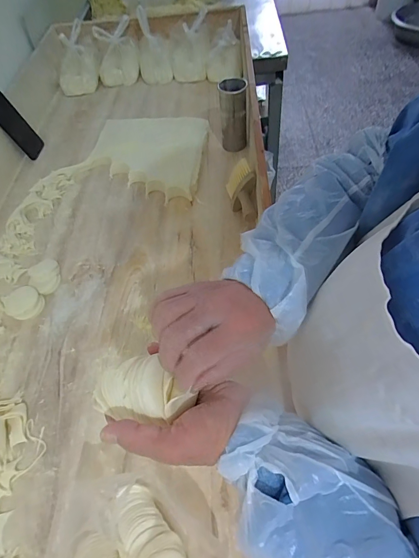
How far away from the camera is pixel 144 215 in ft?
2.498

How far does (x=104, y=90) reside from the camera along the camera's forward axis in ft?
3.565

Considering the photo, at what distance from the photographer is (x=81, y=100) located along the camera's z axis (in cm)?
105.4

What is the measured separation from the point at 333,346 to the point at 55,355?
0.503m

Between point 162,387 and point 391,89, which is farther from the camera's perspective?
point 391,89

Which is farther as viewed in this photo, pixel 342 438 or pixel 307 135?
pixel 307 135

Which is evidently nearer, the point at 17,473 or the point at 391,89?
the point at 17,473

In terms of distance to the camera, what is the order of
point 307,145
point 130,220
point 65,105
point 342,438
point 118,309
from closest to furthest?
point 342,438 → point 118,309 → point 130,220 → point 65,105 → point 307,145

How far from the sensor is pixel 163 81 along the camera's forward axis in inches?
43.01

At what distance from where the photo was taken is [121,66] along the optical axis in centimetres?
108.9

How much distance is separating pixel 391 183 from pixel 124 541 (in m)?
0.489

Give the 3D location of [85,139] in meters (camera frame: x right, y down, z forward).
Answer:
(-0.348, -0.391, 0.966)

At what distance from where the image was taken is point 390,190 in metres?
0.283

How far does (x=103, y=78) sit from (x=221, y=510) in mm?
1191

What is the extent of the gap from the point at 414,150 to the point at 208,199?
0.561m

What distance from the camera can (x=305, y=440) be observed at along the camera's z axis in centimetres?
25.3

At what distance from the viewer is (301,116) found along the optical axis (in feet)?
7.264

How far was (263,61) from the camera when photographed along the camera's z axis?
3.654ft

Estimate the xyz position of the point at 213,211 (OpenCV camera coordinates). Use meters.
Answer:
(0.008, -0.152, 0.775)

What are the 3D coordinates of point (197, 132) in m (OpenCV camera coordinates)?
(-0.031, -0.381, 0.897)

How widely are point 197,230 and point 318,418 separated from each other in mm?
525

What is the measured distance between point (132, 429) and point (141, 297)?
41.0 cm

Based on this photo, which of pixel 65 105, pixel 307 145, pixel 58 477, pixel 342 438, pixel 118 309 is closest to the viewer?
pixel 342 438
